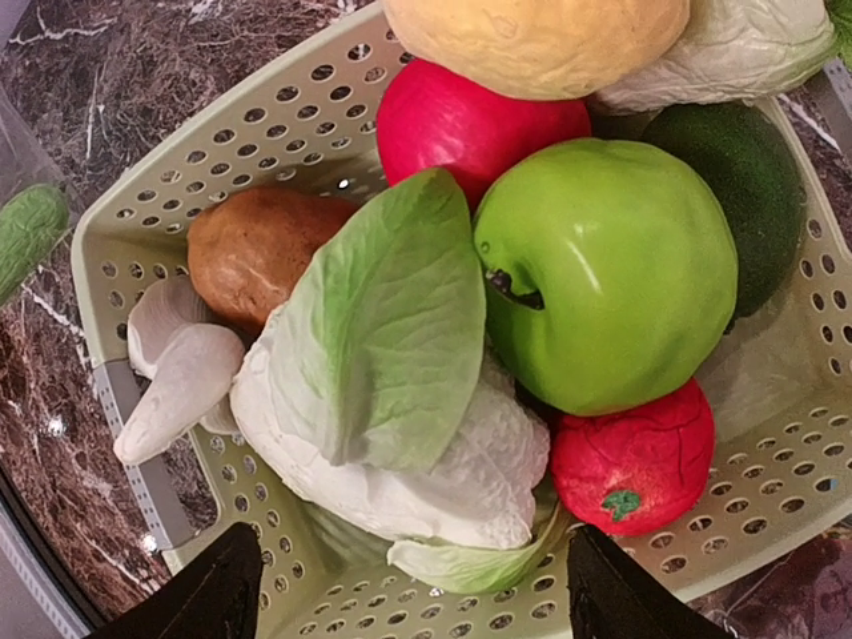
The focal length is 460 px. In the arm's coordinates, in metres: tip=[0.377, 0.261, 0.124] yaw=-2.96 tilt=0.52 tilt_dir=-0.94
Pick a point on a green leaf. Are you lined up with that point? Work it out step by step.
Green leaf: pixel (380, 326)
Spot straight below the gripper: (436, 512)
Offset right in the image: about -0.011 m
Offset up in the image: about 0.051 m
Image right, in the arm's axes = (cos(yaw), sin(yaw)) = (cos(-2.96), sin(-2.96)) = (-0.984, -0.181)
Image up, in the arm's axes = (-sin(yaw), cos(yaw)) = (0.181, -0.984)
Move = offset right * image right + offset up * image up = -0.011 * (-0.984, -0.181) + 0.051 * (0.181, -0.984) = (0.020, -0.048) m
Target = tip + move = (0.377, 0.261) + (0.020, -0.048) = (0.397, 0.213) m
Length of the move = sqrt(0.020^2 + (-0.048)^2) = 0.052 m
Lined up (within 0.02 m)? 0.052 >= 0.02, so no
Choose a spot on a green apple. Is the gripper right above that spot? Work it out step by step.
Green apple: pixel (605, 242)
Spot straight below the gripper: (436, 512)
Offset right in the image: about 0.040 m
Offset up in the image: about 0.068 m
Image right, in the arm's axes = (cos(yaw), sin(yaw)) = (cos(-2.96), sin(-2.96)) = (-0.984, -0.181)
Image up, in the arm's axes = (-sin(yaw), cos(yaw)) = (0.181, -0.984)
Move = offset right * image right + offset up * image up = 0.040 * (-0.984, -0.181) + 0.068 * (0.181, -0.984) = (-0.027, -0.074) m
Target = tip + move = (0.377, 0.261) + (-0.027, -0.074) = (0.350, 0.187) m
Length of the move = sqrt((-0.027)^2 + (-0.074)^2) = 0.079 m
Lined up (within 0.02 m)? 0.079 >= 0.02, so no
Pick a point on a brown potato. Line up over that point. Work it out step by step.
Brown potato: pixel (253, 242)
Spot straight below the gripper: (436, 512)
Offset right in the image: about -0.074 m
Offset up in the image: about 0.083 m
Image right, in the arm's axes = (cos(yaw), sin(yaw)) = (cos(-2.96), sin(-2.96)) = (-0.984, -0.181)
Image up, in the arm's axes = (-sin(yaw), cos(yaw)) = (0.181, -0.984)
Move = offset right * image right + offset up * image up = -0.074 * (-0.984, -0.181) + 0.083 * (0.181, -0.984) = (0.088, -0.068) m
Target = tip + move = (0.377, 0.261) + (0.088, -0.068) = (0.465, 0.193) m
Length of the move = sqrt(0.088^2 + (-0.068)^2) = 0.111 m
Lined up already (within 0.02 m)? 0.111 >= 0.02, so no
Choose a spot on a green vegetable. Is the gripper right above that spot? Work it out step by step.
Green vegetable: pixel (33, 218)
Spot straight below the gripper: (436, 512)
Offset right in the image: about -0.239 m
Offset up in the image: about 0.114 m
Image right, in the arm's axes = (cos(yaw), sin(yaw)) = (cos(-2.96), sin(-2.96)) = (-0.984, -0.181)
Image up, in the arm's axes = (-sin(yaw), cos(yaw)) = (0.181, -0.984)
Move = offset right * image right + offset up * image up = -0.239 * (-0.984, -0.181) + 0.114 * (0.181, -0.984) = (0.256, -0.069) m
Target = tip + move = (0.377, 0.261) + (0.256, -0.069) = (0.633, 0.192) m
Length of the move = sqrt(0.256^2 + (-0.069)^2) = 0.265 m
Lined up (within 0.02 m)? 0.265 >= 0.02, so no
